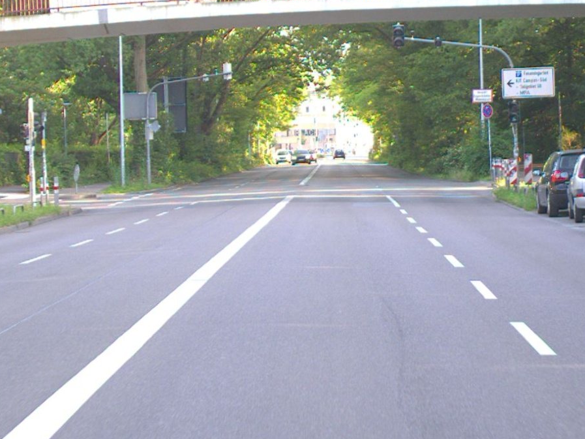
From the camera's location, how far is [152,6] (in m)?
63.4

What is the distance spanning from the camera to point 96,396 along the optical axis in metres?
13.6

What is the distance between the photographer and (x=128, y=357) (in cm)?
1600

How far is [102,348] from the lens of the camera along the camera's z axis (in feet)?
55.0

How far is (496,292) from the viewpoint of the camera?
2308 centimetres

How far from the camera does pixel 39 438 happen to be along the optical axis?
11.6 metres

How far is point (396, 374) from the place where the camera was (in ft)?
48.8
